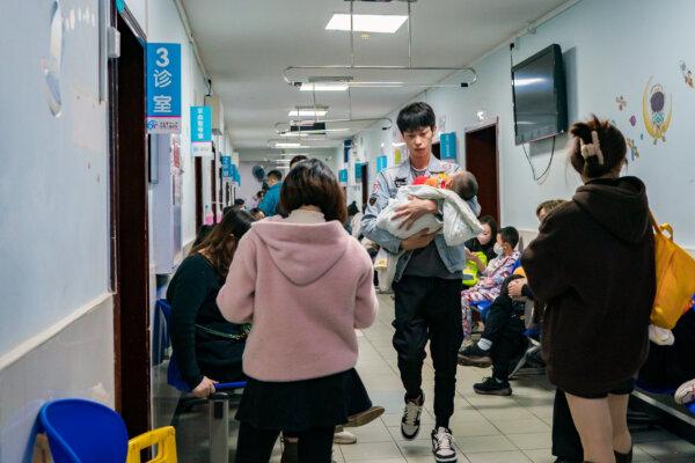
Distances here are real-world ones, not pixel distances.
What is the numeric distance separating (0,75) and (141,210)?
6.08 feet

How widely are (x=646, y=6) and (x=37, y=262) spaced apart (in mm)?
4373

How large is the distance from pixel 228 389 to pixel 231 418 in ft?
3.15

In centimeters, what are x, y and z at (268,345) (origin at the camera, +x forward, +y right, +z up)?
(197, -23, -33)

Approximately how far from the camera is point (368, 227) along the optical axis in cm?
327

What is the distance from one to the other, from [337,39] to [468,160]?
2346mm

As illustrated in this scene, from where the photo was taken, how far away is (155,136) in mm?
3652

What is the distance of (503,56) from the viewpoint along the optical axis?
7344 mm

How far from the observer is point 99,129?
215cm

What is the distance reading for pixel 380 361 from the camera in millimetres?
5480

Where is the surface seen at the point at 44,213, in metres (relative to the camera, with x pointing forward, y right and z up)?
(1.54, -0.68, 0.04)

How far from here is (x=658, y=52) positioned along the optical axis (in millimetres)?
4480

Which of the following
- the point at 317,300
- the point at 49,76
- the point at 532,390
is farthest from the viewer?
the point at 532,390

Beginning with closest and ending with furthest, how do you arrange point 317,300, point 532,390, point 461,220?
1. point 317,300
2. point 461,220
3. point 532,390

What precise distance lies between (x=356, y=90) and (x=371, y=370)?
6191mm

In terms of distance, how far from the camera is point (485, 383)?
14.8 ft

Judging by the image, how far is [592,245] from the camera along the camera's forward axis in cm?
218

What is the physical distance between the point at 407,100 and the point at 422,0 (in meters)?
5.97

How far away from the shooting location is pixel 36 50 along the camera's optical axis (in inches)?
58.7

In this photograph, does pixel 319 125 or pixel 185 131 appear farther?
pixel 319 125

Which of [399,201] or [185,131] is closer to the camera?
[399,201]

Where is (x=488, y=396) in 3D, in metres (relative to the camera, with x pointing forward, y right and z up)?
(4.43, 0.90, -1.06)

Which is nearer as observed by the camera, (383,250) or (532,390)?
(383,250)
